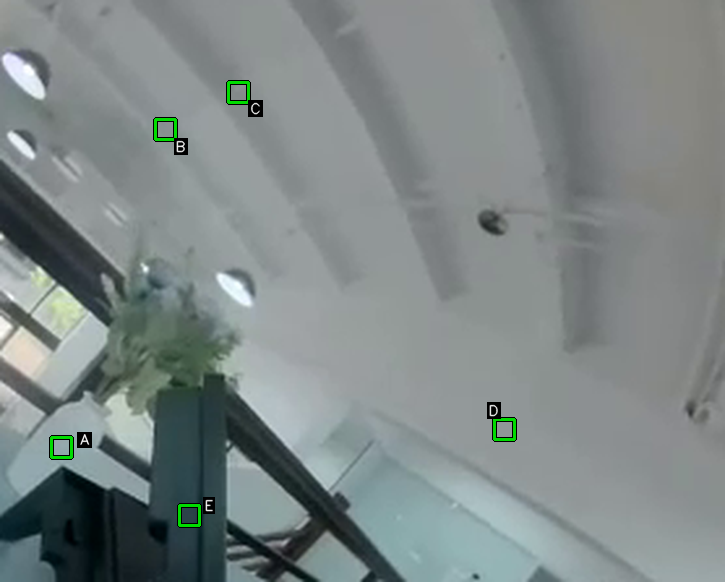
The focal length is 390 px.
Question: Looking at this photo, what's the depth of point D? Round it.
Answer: 3.5 metres.

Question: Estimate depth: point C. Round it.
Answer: 4.0 metres.

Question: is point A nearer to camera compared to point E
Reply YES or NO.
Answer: NO.

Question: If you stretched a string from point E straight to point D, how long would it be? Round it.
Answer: 3.8 metres.

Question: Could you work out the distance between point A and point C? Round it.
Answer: 4.4 metres.

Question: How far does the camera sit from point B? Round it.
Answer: 4.6 metres.

